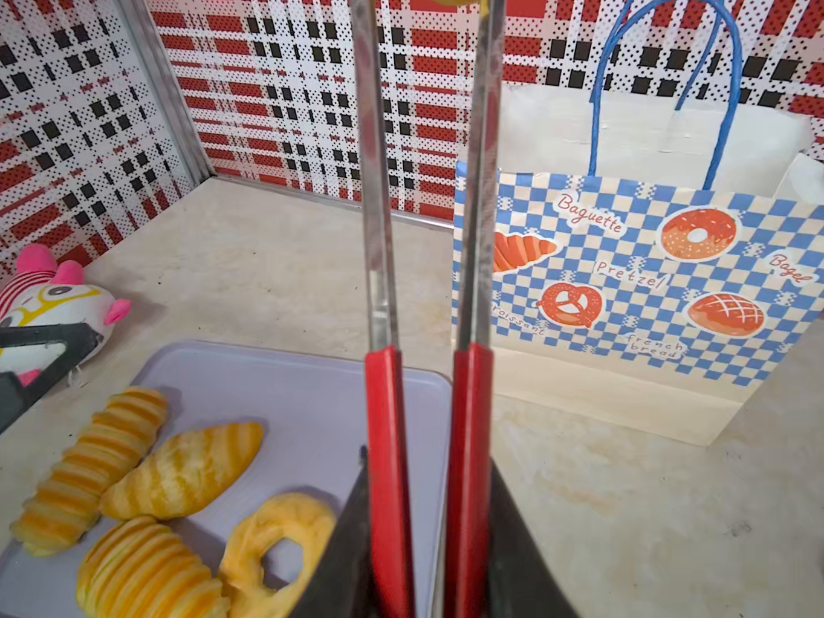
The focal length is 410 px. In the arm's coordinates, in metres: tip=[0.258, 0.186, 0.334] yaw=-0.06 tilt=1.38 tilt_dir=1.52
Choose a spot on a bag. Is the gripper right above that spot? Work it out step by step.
Bag: pixel (664, 285)
Where the gripper would land: (423, 490)
Offset right in the picture ≈ 0.185 m
Offset up in the picture ≈ 0.194 m
Picture right, in the arm's axes = (cos(yaw), sin(yaw)) = (cos(-0.06), sin(-0.06)) = (0.998, -0.060)
Picture up, in the arm's axes = (-sin(yaw), cos(yaw)) = (0.060, 0.998)
Move = offset right · picture right + offset up · picture up = 0.185 · (0.998, -0.060) + 0.194 · (0.060, 0.998) = (0.196, 0.183) m
New position = tip + move = (0.258, 0.186) + (0.196, 0.183) = (0.454, 0.369) m
Distance to move = √(0.196² + 0.183²) = 0.268 m
Lined up (within 0.02 m)? 0.268 ≥ 0.02, so no
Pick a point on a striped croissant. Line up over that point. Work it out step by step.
Striped croissant: pixel (200, 461)
Where the gripper would land: (423, 490)
Offset right in the picture ≈ -0.217 m
Offset up in the picture ≈ 0.150 m
Picture right, in the arm's axes = (cos(yaw), sin(yaw)) = (cos(-0.06), sin(-0.06)) = (0.998, -0.060)
Picture up, in the arm's axes = (-sin(yaw), cos(yaw)) = (0.060, 0.998)
Move = offset right · picture right + offset up · picture up = -0.217 · (0.998, -0.060) + 0.150 · (0.060, 0.998) = (-0.208, 0.163) m
New position = tip + move = (0.258, 0.186) + (-0.208, 0.163) = (0.050, 0.349) m
Distance to move = √((-0.208)² + 0.163²) = 0.264 m
Already lined up (within 0.02 m)? 0.264 ≥ 0.02, so no
